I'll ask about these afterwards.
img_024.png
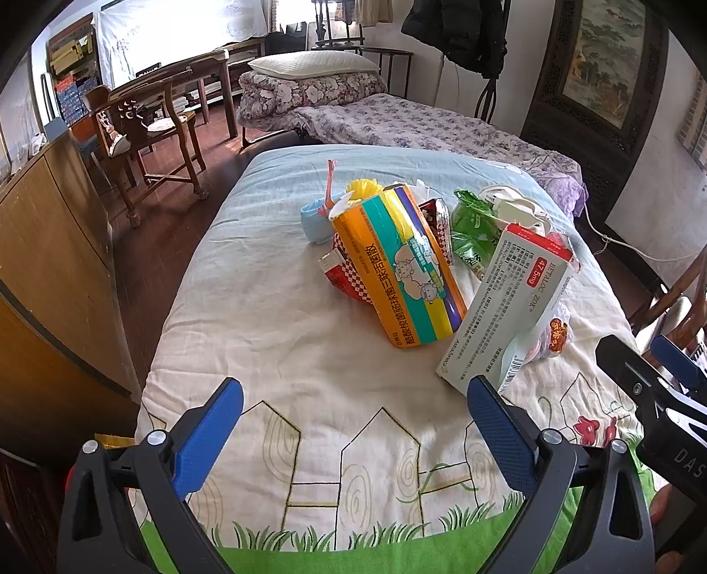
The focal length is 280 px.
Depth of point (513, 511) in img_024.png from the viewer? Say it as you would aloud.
Ten centimetres
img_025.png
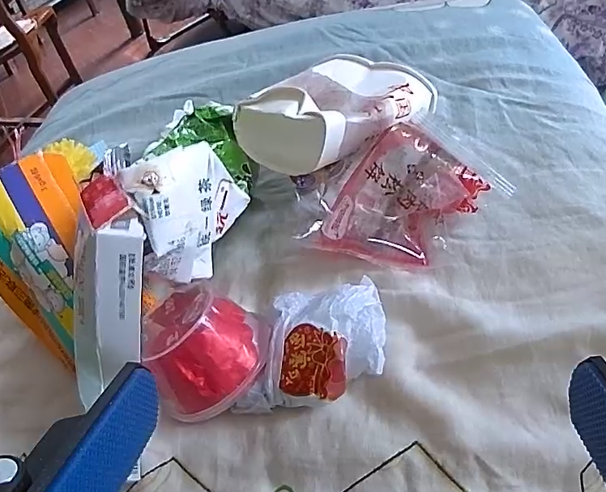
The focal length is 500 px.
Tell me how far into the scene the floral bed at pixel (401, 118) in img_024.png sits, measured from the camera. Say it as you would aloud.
One hundred seventeen centimetres
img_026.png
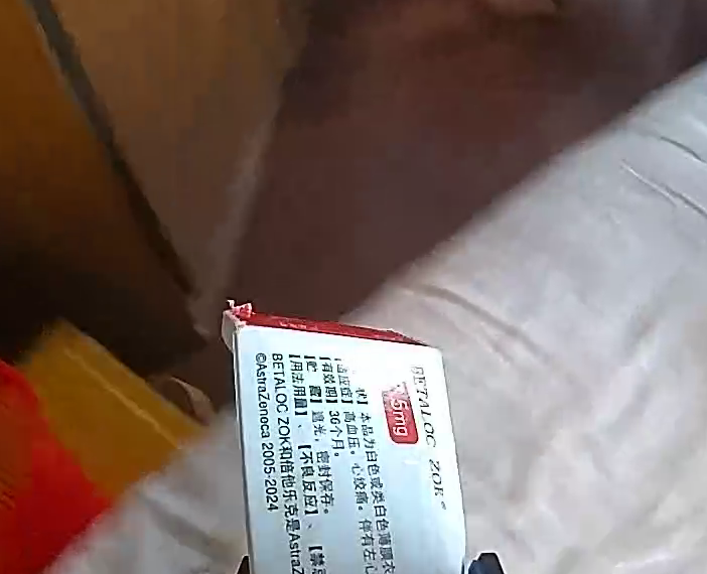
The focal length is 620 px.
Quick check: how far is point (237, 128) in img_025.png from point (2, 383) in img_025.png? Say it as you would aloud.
Nineteen centimetres
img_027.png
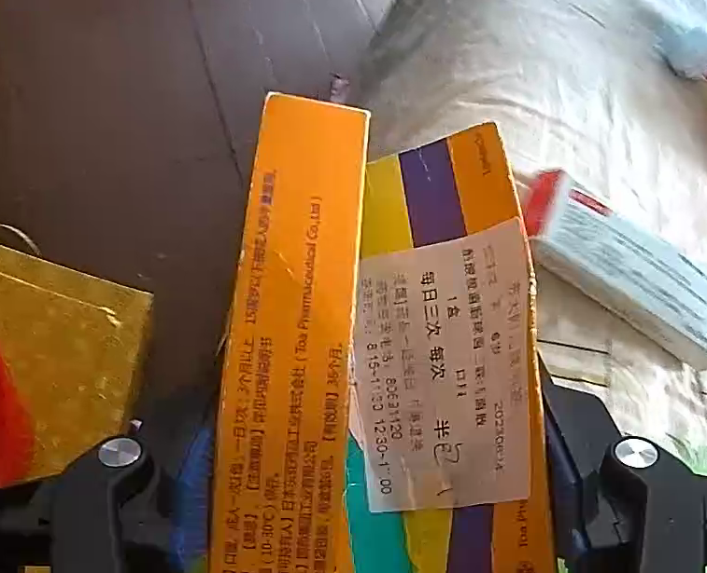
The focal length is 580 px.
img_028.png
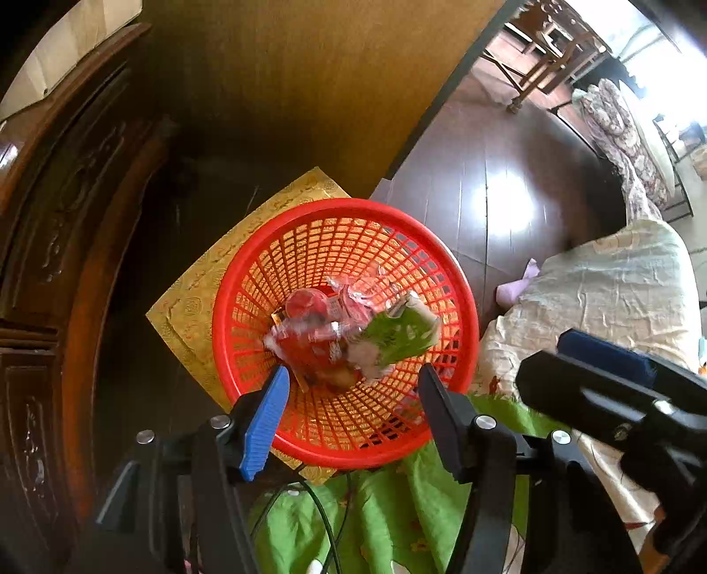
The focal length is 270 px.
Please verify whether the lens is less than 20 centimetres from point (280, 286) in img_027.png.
Yes
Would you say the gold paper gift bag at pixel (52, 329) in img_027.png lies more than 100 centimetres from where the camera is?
No
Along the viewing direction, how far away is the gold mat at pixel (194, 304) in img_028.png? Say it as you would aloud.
Thirty-three centimetres
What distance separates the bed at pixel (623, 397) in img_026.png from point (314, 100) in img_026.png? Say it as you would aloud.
One hundred six centimetres
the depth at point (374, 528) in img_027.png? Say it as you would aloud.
Ten centimetres
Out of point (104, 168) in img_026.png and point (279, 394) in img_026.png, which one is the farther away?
Point (104, 168) in img_026.png
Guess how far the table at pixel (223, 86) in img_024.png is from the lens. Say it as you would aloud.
One hundred forty-one centimetres
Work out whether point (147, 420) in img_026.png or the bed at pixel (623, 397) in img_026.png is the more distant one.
Point (147, 420) in img_026.png
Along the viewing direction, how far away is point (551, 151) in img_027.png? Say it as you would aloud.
Twenty-five centimetres
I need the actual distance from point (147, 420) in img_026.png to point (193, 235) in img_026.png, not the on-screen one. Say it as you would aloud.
Twenty-five centimetres
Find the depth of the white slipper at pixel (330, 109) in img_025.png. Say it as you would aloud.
Twenty-one centimetres
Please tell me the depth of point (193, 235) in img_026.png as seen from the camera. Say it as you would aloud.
Seventy-four centimetres
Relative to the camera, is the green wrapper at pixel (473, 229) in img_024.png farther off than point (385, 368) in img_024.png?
Yes
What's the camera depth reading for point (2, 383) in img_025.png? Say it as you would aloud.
Twenty-three centimetres
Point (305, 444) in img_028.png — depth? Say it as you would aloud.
Eighteen centimetres
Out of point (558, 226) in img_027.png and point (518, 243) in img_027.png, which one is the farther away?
Point (558, 226) in img_027.png
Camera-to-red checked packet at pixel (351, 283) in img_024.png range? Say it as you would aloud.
Eighteen centimetres
